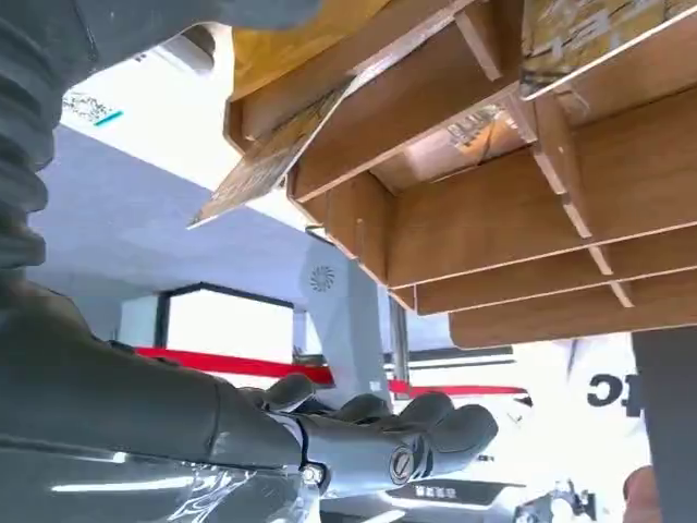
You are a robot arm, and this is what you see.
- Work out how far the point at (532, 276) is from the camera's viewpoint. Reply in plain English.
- The camera's distance to the point at (532, 276) comes out to 210 mm.
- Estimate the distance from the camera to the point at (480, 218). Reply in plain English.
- In this image, the depth of the point at (480, 218) is roughly 211 mm.
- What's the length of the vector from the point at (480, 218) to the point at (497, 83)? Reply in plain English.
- Measured point to point, the point at (480, 218) and the point at (497, 83) are 83 mm apart.
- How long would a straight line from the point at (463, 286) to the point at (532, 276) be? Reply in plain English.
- The estimated distance from the point at (532, 276) to the point at (463, 286) is 35 mm.
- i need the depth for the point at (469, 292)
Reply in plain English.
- Looking through the camera, the point at (469, 292) is about 230 mm away.
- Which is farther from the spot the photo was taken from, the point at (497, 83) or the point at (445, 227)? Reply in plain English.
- Of the pair the point at (497, 83) and the point at (445, 227), the one farther out is the point at (445, 227).
